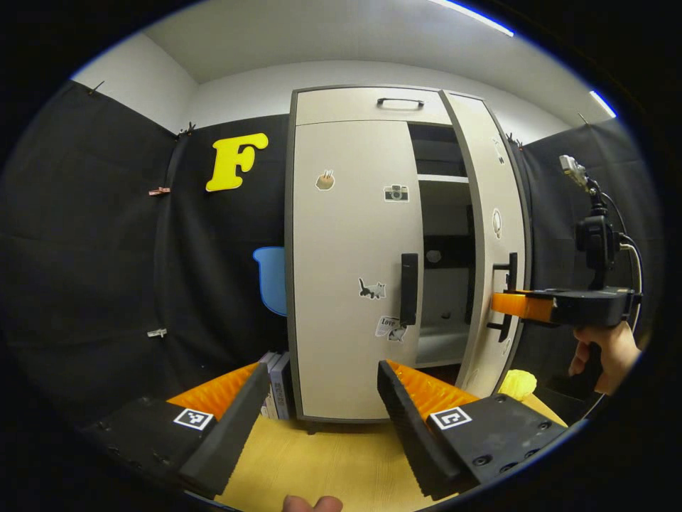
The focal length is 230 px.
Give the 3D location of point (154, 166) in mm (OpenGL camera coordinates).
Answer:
(-839, 480, -700)

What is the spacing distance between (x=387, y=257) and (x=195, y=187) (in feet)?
2.966

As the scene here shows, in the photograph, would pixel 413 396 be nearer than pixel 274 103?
Yes

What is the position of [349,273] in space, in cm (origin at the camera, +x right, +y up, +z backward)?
(1.6, -3.8, -43.4)

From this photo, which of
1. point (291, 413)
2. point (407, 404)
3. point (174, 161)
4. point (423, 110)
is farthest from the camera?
point (174, 161)

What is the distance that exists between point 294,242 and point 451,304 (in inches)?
23.76

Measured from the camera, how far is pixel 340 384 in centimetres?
44.4

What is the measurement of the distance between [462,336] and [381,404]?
0.318 metres

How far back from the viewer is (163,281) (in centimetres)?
75.9

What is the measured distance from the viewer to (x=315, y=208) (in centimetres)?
43.5

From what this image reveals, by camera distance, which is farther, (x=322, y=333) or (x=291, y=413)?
(x=291, y=413)

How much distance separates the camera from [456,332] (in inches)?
23.86

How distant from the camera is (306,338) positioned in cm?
44.4

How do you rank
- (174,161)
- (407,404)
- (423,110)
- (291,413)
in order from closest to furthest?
1. (407,404)
2. (423,110)
3. (291,413)
4. (174,161)

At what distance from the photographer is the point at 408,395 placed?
9.3 cm

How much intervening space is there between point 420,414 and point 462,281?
29.54 inches

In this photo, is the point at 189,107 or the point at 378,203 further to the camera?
the point at 189,107

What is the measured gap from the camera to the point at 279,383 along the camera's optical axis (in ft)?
1.759

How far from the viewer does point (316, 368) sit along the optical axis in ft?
1.461

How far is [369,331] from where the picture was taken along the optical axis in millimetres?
435

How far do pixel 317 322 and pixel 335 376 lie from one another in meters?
0.157

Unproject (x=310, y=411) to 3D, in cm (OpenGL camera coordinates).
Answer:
(-6.7, -45.2, -45.2)

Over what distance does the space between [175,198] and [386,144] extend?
929mm
